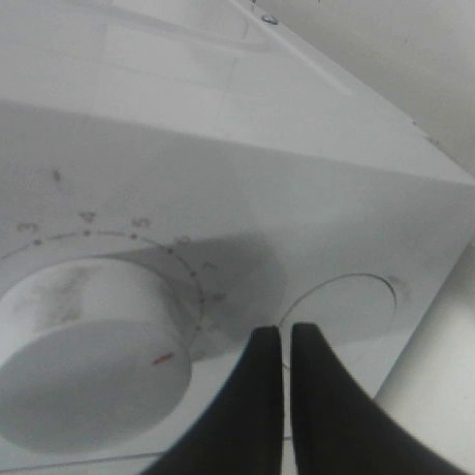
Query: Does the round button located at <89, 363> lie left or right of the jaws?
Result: left
